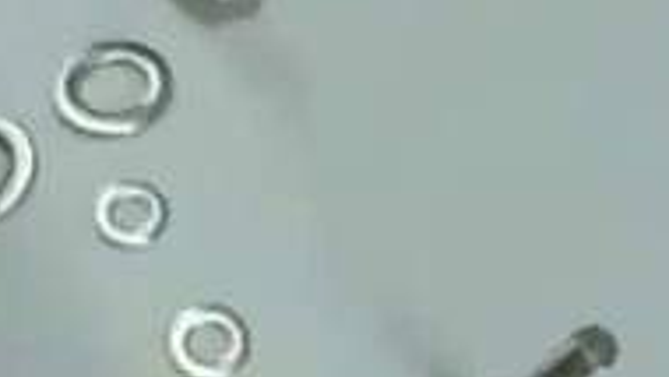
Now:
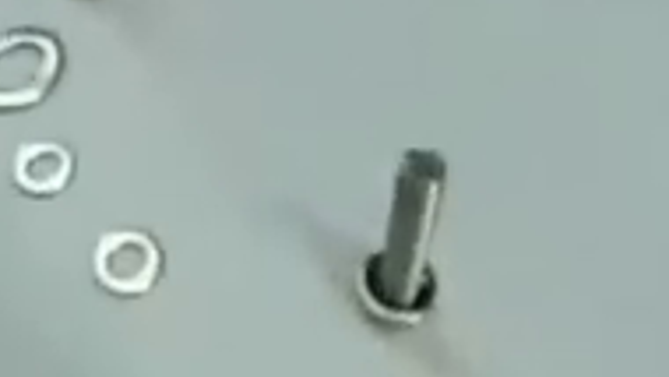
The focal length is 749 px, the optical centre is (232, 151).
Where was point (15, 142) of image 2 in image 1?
[102, 176]
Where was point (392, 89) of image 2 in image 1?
[515, 204]
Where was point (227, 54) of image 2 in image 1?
[348, 126]
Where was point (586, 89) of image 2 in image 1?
out of view
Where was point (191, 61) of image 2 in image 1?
[309, 125]
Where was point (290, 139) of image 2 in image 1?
[404, 239]
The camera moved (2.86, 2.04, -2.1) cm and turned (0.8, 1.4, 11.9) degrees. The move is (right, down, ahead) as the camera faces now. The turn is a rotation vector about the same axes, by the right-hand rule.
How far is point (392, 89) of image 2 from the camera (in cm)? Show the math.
In image 1: (515, 204)
Lens distortion: too large to triangulate
Depth: about 22.5 cm
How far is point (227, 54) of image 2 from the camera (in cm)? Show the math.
In image 1: (348, 126)
Lens distortion: small
Without the rotation = (348, 126) rotated by (-0.8, -1.4, -11.9) degrees = (323, 115)
Disparity in x = 323 - 227 = 96 px
Pixels from centre = 323 - 232 = 91 px
Depth = (focal length * move right - pixels from centre * move ahead) / disparity = (749 * 2.86 - 91 * (-2.1)) / 96 = (2142.14 - (-191.1)) / 96 = 2333.24 / 96 = 24.3 cm
